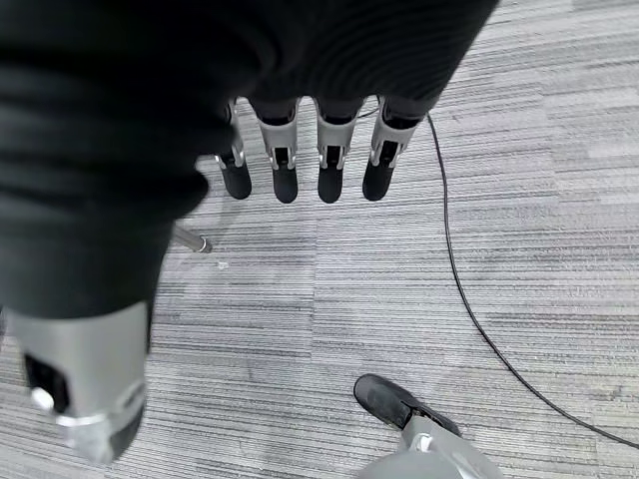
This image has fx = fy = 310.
- camera depth of the spot at (309, 229): 71.7 cm.
- distance from the spot at (258, 233) to the spot at (493, 432): 60.2 cm.
- dist the spot at (309, 229) to the spot at (339, 23): 65.1 cm.
- camera depth of the spot at (339, 23): 6.5 cm.
